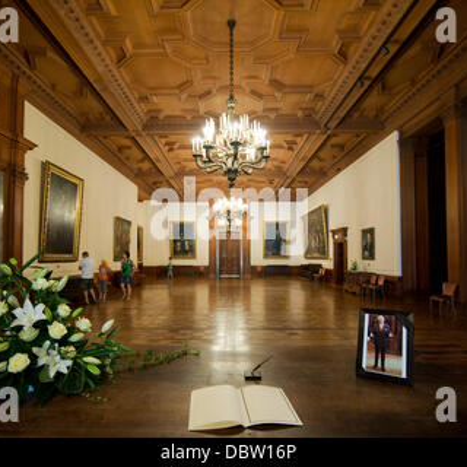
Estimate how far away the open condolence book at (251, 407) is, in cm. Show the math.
Endpoints: (188, 420), (298, 414)
Real size ≈ 37.6 cm
Size in the image = √((298 − 188)² + (420 − 414)²) = 110 px
Focal length ≈ 340 px
Depth = focal length × real size / size in the image = 340 × 37.6 / 110 = 116.2 cm
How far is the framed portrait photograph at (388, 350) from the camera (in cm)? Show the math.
Endpoints: (385, 309), (386, 380)
Real size ≈ 30.5 cm
Size in the image = √((386 − 385)² + (380 − 309)²) = 71 px
Depth = focal length × real size / size in the image = 340 × 30.5 / 71 = 146.1 cm
